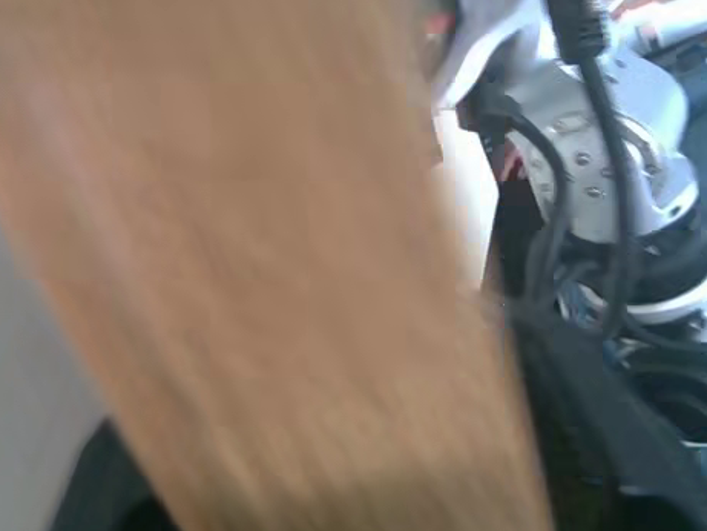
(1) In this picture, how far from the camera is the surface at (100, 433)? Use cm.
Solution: 6.8 centimetres
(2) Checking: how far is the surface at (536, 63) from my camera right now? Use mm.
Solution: 236 millimetres
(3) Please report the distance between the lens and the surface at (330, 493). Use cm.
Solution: 5.9 centimetres
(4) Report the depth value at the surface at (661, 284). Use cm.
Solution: 28.3 centimetres
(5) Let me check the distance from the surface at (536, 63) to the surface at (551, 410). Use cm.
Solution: 19.7 centimetres
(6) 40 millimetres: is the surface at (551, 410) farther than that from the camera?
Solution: yes
